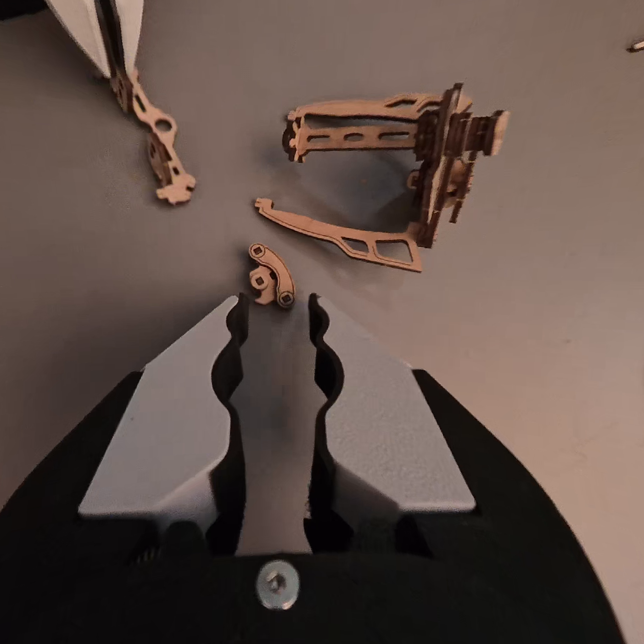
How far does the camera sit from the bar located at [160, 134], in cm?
16.1 cm
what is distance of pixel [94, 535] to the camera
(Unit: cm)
5.5 cm
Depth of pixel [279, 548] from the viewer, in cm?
14.8 cm
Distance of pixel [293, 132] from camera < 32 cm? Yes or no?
yes
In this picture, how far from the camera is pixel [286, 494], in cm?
15.2 cm
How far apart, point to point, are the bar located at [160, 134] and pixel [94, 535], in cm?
16.3 cm
